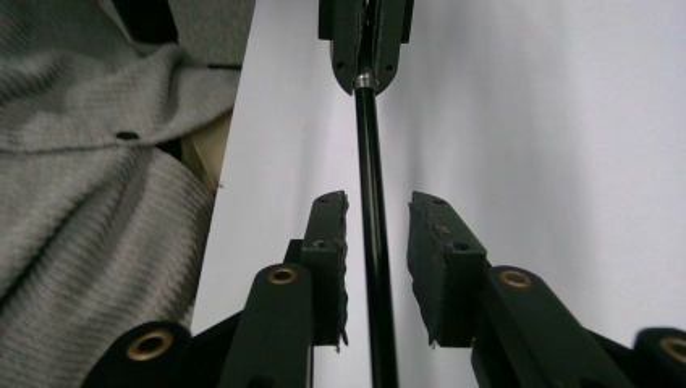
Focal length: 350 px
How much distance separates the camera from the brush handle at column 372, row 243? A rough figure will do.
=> 4 inches
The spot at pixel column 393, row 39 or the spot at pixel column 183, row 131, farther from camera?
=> the spot at pixel column 183, row 131
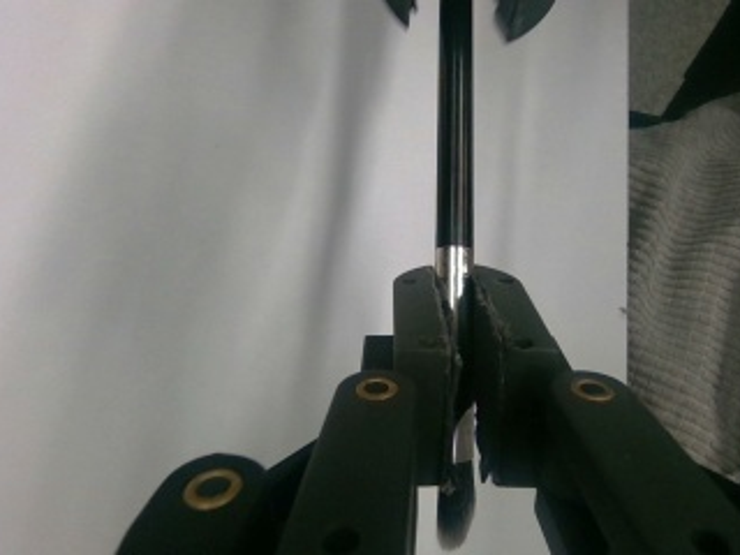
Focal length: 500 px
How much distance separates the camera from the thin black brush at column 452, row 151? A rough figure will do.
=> 4 inches
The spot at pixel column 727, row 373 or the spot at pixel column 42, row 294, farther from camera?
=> the spot at pixel column 727, row 373
